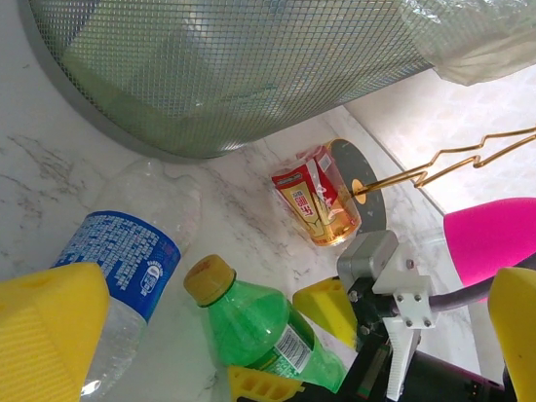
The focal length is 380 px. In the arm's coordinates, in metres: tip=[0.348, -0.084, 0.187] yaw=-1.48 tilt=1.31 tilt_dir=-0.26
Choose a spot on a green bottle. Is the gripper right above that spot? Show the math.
Green bottle: at (259, 331)
Spot straight below the gripper: (15, 353)
Error right in the picture: about 0.111 m
Error up in the picture: about 0.023 m
Picture right, in the arm's axes = (cos(yaw), sin(yaw)) = (cos(-1.48), sin(-1.48)) = (0.091, -0.996)
Picture up, in the arm's axes = (-sin(yaw), cos(yaw)) = (0.996, 0.091)
Move = error right * picture right + error up * picture up = 0.111 * (0.091, -0.996) + 0.023 * (0.996, 0.091) = (0.033, -0.108) m
New position = tip + move = (0.348, -0.084) + (0.033, -0.108) = (0.381, -0.192) m
Length of the move = sqrt(0.033^2 + (-0.108)^2) = 0.113 m
Lined up (within 0.02 m)? 0.113 >= 0.02, so no
